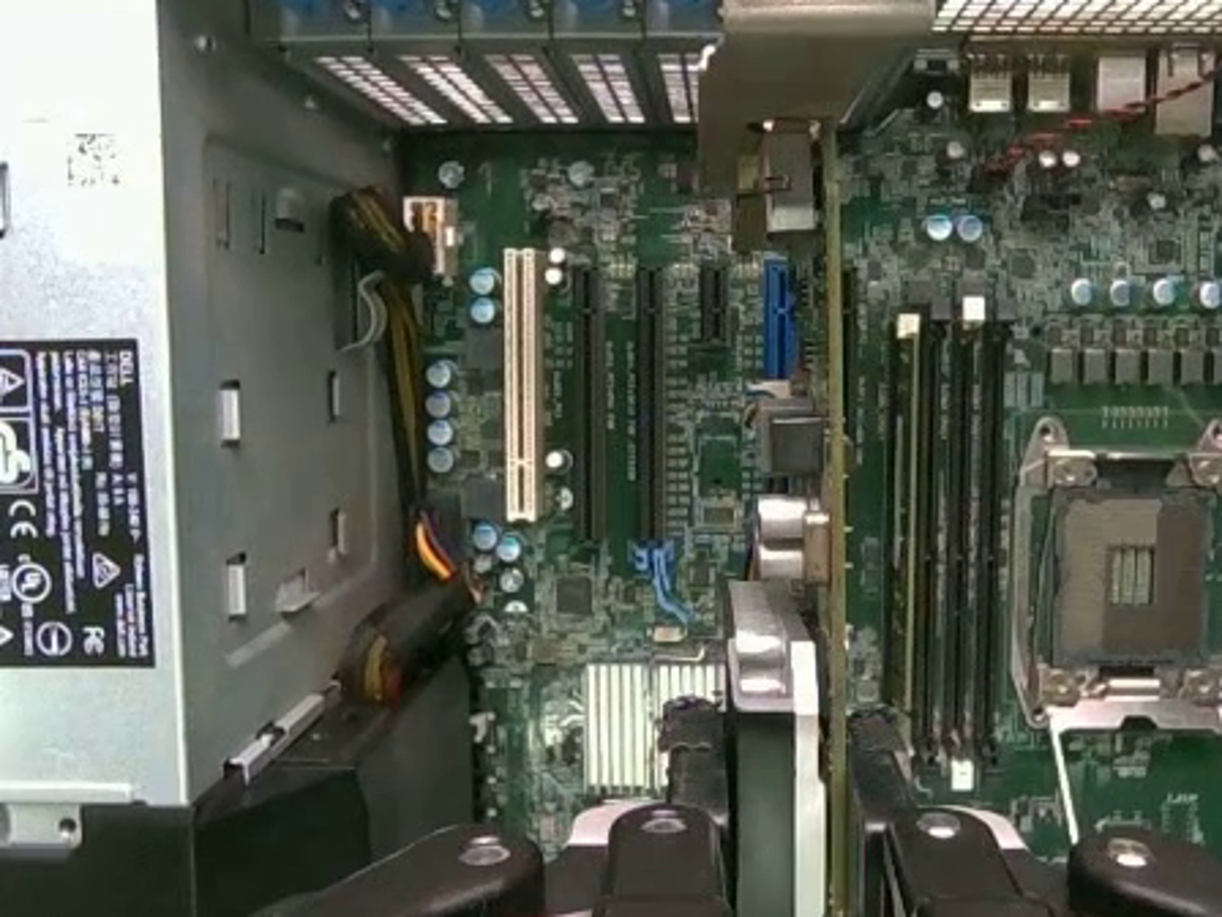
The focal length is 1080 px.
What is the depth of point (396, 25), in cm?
23.6
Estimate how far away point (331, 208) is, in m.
0.285
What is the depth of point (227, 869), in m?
0.219
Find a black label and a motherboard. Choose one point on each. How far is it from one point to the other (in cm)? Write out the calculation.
Black label: at (20, 514), depth ≈ 20.8 cm
Motherboard: at (1146, 304), depth ≈ 34.5 cm
Difference in the image plane ≈ 28.0 cm
Depth difference = 34.5 - 20.8 = 13.7 cm
Distance = √(difference in the image plane² + depth difference²) = √(28.0² + 13.7²) = 31.2 cm
